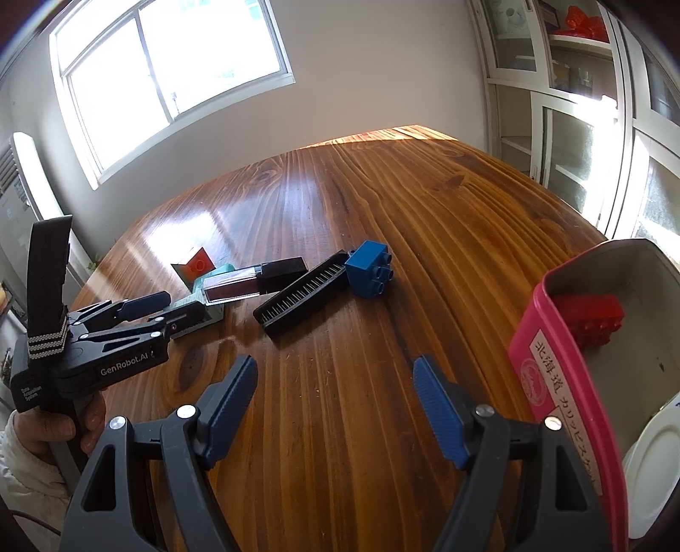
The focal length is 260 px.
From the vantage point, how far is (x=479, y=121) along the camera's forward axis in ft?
3.370

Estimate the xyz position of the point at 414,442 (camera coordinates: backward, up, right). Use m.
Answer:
(-0.118, -0.082, 0.042)

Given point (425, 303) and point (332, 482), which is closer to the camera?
point (332, 482)

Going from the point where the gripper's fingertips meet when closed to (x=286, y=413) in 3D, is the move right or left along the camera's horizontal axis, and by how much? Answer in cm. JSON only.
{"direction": "left", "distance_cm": 3.2}

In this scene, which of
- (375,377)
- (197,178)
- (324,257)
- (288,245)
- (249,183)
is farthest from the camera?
(197,178)

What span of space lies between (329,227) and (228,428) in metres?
0.246

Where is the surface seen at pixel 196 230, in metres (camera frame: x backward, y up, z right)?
(-0.403, 0.105, -0.242)

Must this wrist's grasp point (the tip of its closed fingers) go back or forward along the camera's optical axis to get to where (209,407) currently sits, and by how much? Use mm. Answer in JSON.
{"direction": "back", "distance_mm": 56}

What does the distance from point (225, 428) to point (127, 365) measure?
3.62 inches

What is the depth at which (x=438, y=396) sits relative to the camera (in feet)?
0.274

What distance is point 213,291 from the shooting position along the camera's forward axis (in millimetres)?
196

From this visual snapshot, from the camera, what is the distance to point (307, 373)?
0.543ft

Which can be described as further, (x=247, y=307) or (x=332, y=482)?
(x=247, y=307)

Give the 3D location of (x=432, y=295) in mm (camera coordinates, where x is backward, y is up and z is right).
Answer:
(-187, -4, 72)

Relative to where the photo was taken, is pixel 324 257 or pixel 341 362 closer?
pixel 341 362

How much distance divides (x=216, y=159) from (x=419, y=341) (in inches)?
51.02

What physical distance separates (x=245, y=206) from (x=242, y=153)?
2.912 ft

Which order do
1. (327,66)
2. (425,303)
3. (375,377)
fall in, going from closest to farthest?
(375,377)
(425,303)
(327,66)

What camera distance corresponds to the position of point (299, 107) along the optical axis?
3.165 ft

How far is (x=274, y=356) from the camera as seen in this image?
18.1 centimetres

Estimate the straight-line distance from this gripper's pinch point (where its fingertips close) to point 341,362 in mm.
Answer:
39

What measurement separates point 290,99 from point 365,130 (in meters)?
0.386

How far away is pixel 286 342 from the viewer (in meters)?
0.188

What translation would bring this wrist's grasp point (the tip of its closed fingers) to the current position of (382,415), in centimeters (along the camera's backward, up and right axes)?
(-0.6, -3.4, 2.6)

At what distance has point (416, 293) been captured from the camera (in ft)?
0.631

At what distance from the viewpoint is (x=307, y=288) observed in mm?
206

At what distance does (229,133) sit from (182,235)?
0.900 metres
